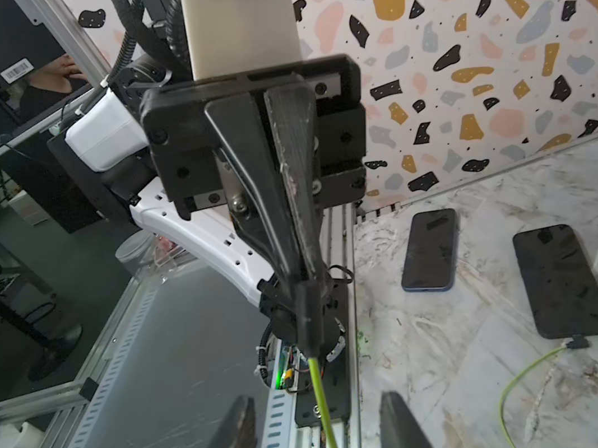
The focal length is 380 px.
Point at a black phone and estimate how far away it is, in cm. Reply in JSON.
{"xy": [570, 309], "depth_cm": 41.5}
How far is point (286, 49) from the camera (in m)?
0.171
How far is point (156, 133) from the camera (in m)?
0.161
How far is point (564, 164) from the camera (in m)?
0.580
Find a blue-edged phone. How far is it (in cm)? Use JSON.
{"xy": [432, 237], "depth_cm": 58.1}
